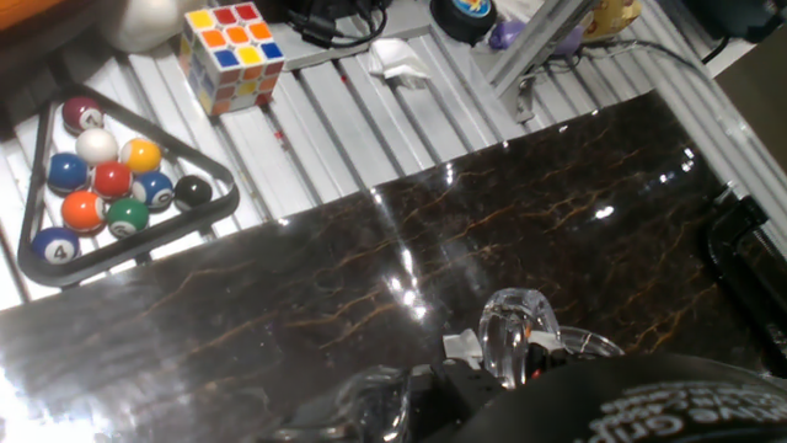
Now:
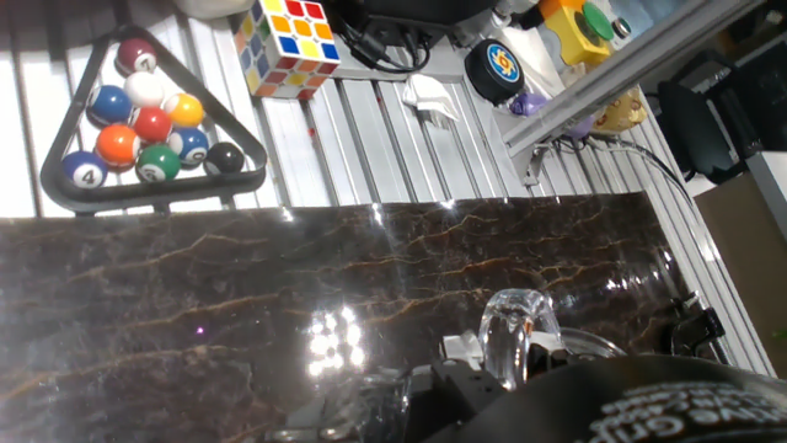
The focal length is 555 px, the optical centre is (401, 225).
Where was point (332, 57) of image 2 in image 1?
[275, 55]
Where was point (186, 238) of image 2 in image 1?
[172, 282]
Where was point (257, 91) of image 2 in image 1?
[212, 111]
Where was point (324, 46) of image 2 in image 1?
[264, 47]
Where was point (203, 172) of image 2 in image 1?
[176, 211]
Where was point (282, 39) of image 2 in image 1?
[218, 54]
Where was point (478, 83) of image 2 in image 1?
[449, 26]
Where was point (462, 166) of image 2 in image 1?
[447, 123]
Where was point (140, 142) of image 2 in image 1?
[104, 200]
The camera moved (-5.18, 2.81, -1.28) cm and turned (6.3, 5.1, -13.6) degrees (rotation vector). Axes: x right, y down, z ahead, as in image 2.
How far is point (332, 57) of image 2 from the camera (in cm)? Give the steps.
Match in image 1: (275, 55)
Lens distortion: small
Without the rotation = (275, 55) rotated by (-6.3, -5.1, 13.6) degrees = (263, 86)
Shift in x = 263 - 332 = -69 px
Pixels from centre = 263 - 401 = -138 px
Depth = (focal length × move right - pixels from centre × move ahead) / shift = (555 × (-5.18) - (-138) × (-1.28)) / (-69) = (-2874.9 - 176.64) / (-69) = -3051.54 / (-69) = 44.2 cm
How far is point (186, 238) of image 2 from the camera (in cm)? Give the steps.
Match in image 1: (172, 282)
Lens distortion: small
Without the rotation = (172, 282) rotated by (-6.3, -5.1, 13.6) degrees = (94, 283)
Shift in x = 94 - 186 = -92 px
Pixels from centre = 94 - 401 = -307 px
Depth = (focal length × move right - pixels from centre × move ahead) / shift = (555 × (-5.18) - (-307) × (-1.28)) / (-92) = (-2874.9 - 392.96) / (-92) = -3267.86 / (-92) = 35.5 cm
